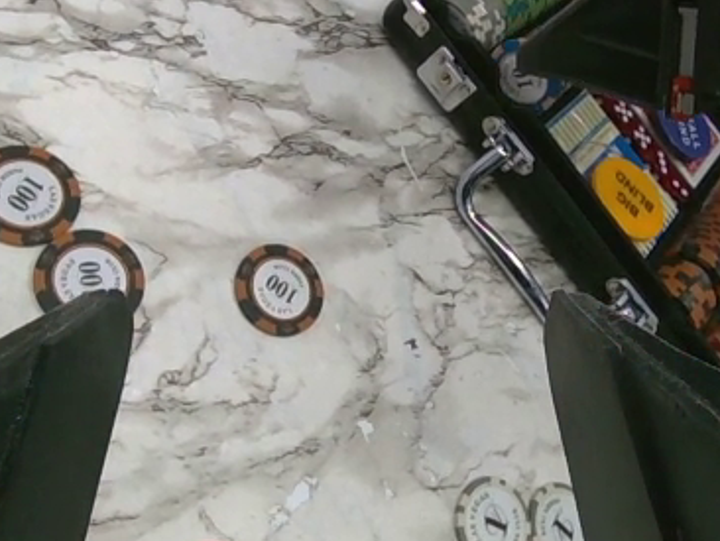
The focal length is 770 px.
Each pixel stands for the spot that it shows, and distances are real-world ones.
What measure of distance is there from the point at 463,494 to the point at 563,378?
0.719ft

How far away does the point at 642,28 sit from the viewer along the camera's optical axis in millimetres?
318

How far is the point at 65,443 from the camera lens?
120 millimetres

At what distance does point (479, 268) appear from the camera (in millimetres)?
392

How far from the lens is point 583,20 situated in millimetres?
333

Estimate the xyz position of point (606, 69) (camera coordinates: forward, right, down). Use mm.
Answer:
(341, 112, -91)

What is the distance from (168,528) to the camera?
0.276 meters

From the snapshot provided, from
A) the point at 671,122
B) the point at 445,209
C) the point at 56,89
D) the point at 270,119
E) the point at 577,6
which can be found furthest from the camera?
the point at 671,122

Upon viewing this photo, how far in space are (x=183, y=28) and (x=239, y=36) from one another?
0.090 ft

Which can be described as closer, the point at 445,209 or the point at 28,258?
the point at 28,258

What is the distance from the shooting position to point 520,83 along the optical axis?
0.383 meters

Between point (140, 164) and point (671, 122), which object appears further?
point (671, 122)

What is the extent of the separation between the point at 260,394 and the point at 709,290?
249 mm

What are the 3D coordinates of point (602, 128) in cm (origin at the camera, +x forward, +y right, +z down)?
(43.6, 14.0, -8.1)

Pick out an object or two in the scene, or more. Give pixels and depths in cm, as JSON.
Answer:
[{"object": "case handle", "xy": [488, 233], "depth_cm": 39.2}]

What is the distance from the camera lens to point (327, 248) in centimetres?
34.9

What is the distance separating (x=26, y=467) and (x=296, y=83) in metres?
0.288

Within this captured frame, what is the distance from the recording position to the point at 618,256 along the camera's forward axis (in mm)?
394
